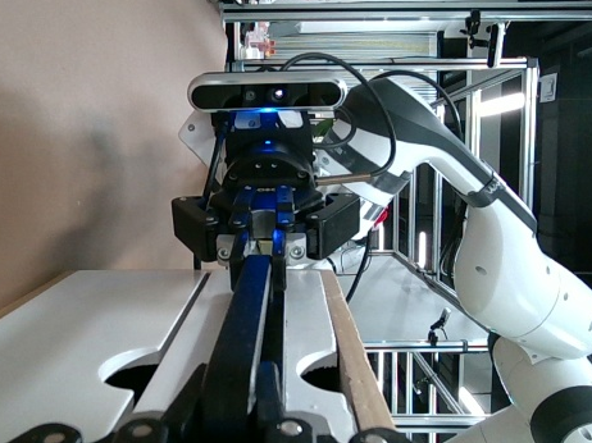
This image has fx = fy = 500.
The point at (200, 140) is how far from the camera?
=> About 39.8 cm.
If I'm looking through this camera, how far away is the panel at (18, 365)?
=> About 21.9 cm.
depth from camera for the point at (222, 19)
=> About 131.1 cm.
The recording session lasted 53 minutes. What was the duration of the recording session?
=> The recording session lasted 53 minutes.
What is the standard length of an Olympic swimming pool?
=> A standard Olympic swimming pool is 50 metres long.
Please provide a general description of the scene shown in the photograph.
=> The photograph shows a robotic arm with a dark gripper assembly and a camera module, positioned beside pale panels with curved cutouts. A metal frame with bright lights and cables is visible in the background. A plain beige surface occupies the left side of the view.
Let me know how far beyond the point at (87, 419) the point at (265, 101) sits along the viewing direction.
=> About 14.1 cm.
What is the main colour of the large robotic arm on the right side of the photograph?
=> The large robotic arm is mainly white.
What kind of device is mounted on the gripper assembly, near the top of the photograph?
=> A bar-shaped camera module.
